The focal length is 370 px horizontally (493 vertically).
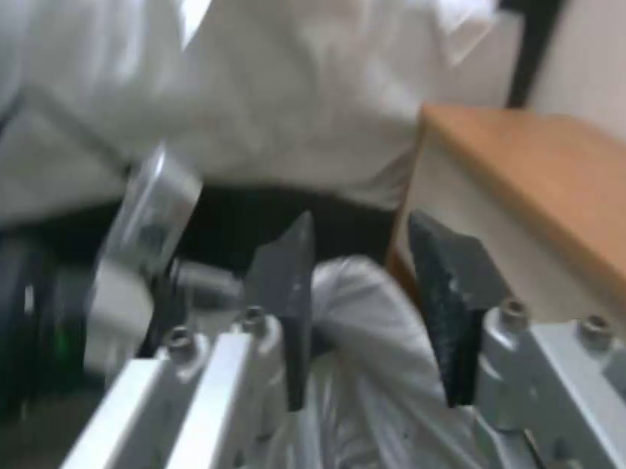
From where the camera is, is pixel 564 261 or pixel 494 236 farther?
pixel 494 236

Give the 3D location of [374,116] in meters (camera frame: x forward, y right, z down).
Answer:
(0.523, 0.090, -0.128)

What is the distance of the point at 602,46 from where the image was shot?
0.541 meters

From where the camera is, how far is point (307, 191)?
541mm

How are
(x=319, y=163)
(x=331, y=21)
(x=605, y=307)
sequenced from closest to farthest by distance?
(x=605, y=307) < (x=331, y=21) < (x=319, y=163)

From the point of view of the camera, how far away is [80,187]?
316mm

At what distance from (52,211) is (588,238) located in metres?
0.454

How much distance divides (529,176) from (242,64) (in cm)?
31.0

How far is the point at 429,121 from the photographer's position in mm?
452

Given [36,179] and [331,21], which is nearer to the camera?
[36,179]

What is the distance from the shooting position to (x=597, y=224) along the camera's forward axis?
31.5 cm

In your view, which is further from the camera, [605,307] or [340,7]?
[340,7]

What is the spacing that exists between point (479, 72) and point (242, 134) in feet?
1.303

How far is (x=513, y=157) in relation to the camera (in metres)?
0.399

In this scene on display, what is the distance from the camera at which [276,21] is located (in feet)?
1.144

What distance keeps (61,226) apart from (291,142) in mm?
247

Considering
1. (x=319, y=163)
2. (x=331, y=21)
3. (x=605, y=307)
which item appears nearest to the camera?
(x=605, y=307)

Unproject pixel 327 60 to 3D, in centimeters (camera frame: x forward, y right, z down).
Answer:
(38.3, 1.6, -13.8)

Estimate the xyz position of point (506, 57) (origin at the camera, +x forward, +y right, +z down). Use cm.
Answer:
(59.7, 32.8, -22.6)

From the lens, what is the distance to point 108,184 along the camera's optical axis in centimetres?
32.7

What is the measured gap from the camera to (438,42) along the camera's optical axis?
1.726 ft

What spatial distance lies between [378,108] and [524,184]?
23.1 centimetres

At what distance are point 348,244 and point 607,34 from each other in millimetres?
474
